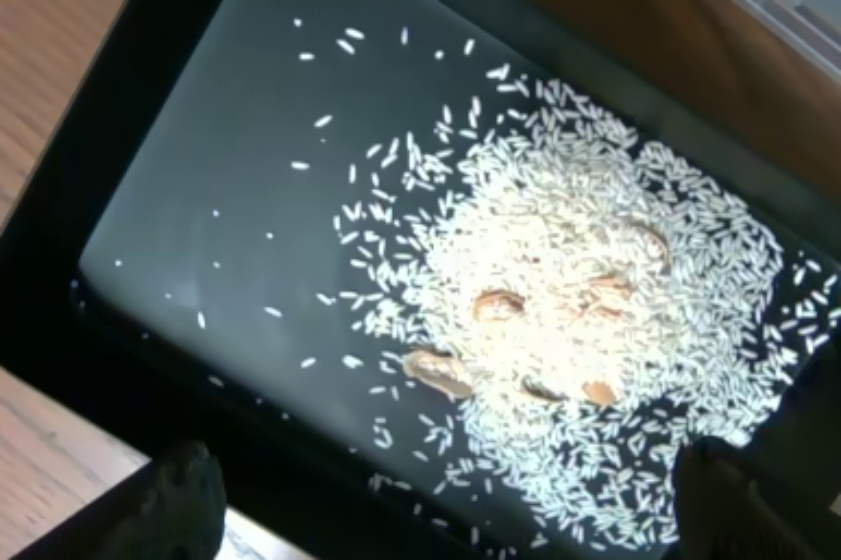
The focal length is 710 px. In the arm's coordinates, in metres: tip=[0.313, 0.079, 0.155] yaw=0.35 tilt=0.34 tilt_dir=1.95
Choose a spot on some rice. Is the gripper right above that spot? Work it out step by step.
Rice: pixel (587, 306)
Where the gripper would land: (442, 269)
Gap right in the image ≈ 0.051 m
Gap up in the image ≈ -0.010 m
Image right, in the arm's axes = (cos(yaw), sin(yaw)) = (cos(0.35), sin(0.35)) = (0.939, 0.343)
Image up, in the arm's axes = (-sin(yaw), cos(yaw)) = (-0.343, 0.939)
Move = gap right × image right + gap up × image up = 0.051 × (0.939, 0.343) + (-0.010) × (-0.343, 0.939) = (0.051, 0.008) m
New position = tip + move = (0.313, 0.079) + (0.051, 0.008) = (0.364, 0.087) m
Length of the move = √(0.051² + 0.008²) = 0.052 m
Lined up (within 0.02 m)? 0.052 ≥ 0.02, so no
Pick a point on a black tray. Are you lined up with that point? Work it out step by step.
Black tray: pixel (131, 162)
Where the gripper would land: (442, 269)
Gap right in the image ≈ -0.113 m
Gap up in the image ≈ 0.038 m
Image right, in the arm's axes = (cos(yaw), sin(yaw)) = (cos(0.35), sin(0.35)) = (0.939, 0.343)
Image up, in the arm's axes = (-sin(yaw), cos(yaw)) = (-0.343, 0.939)
Move = gap right × image right + gap up × image up = -0.113 × (0.939, 0.343) + 0.038 × (-0.343, 0.939) = (-0.119, -0.003) m
New position = tip + move = (0.313, 0.079) + (-0.119, -0.003) = (0.194, 0.076) m
Length of the move = √((-0.119)² + (-0.003)²) = 0.119 m
Lined up (within 0.02 m)? 0.119 ≥ 0.02, so no
